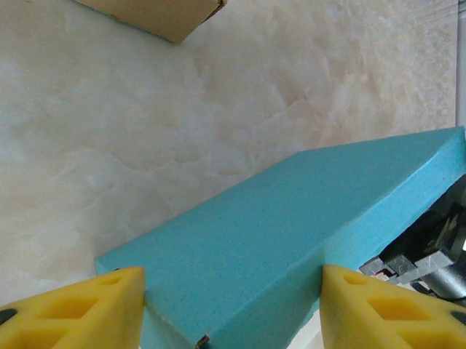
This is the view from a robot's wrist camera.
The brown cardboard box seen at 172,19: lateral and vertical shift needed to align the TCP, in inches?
1.4 inches left; 3.2 inches up
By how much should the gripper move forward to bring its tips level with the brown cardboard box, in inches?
4.8 inches
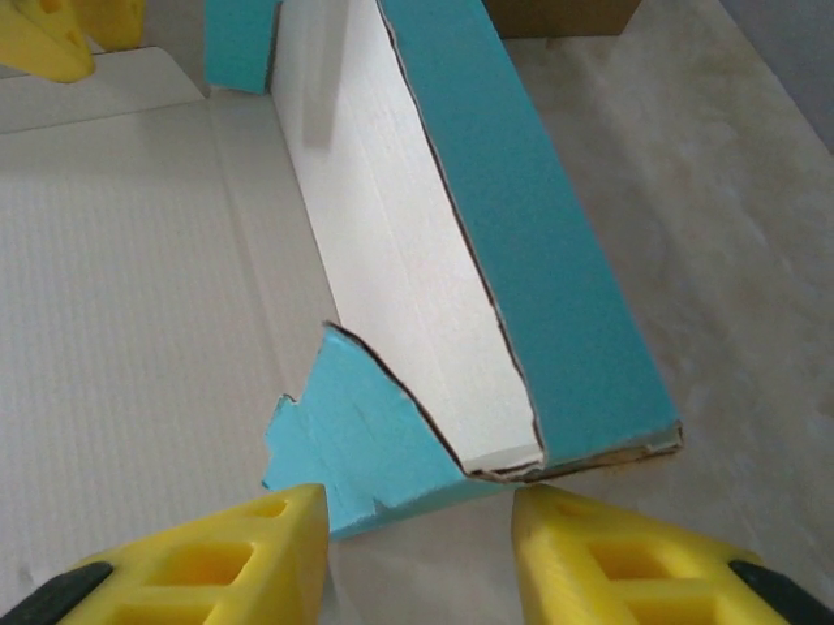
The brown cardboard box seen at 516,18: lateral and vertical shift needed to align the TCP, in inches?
2.0 inches right; 3.8 inches up
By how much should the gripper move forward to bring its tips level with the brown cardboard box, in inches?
8.9 inches
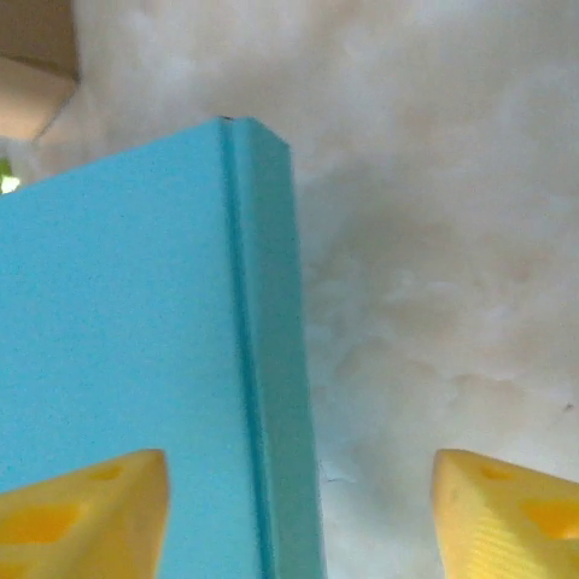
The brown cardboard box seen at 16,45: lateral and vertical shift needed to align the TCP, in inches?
7.1 inches left; 3.4 inches up
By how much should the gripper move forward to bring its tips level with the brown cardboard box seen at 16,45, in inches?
10.7 inches
